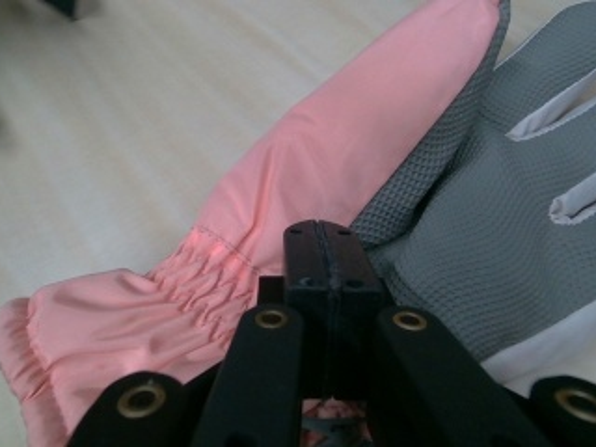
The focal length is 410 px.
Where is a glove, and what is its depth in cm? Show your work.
Pixel: (60, 349)
Endpoints: (19, 400), (474, 72)
Size in the image = sqrt((474 - 19)^2 + (400 - 72)^2) = 561 px
Actual size: about 16.0 cm
Distance = focal length * actual size / size in the image = 410 * 16.0 / 561 = 11.7 cm
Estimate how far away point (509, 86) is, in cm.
14.5
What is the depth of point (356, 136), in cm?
14.0
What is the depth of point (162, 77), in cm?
18.8
